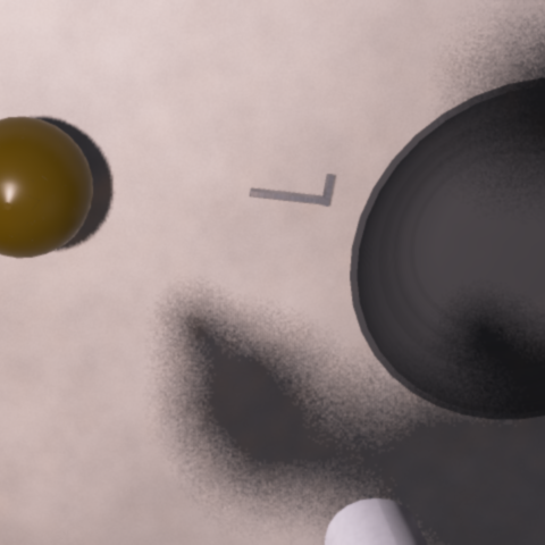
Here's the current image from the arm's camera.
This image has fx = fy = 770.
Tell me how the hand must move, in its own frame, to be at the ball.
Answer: 3.9 centimeters left, then 0.6 centimeters up, then 19.0 centimeters forward
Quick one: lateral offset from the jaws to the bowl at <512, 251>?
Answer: 16.9 centimeters right
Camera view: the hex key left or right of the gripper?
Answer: Right
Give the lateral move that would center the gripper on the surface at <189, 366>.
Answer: 2.6 centimeters right
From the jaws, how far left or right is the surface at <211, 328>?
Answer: 3.6 centimeters right
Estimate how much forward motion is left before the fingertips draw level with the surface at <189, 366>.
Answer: 24.5 centimeters
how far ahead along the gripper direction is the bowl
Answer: 23.6 centimeters
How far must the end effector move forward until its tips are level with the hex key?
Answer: 23.9 centimeters
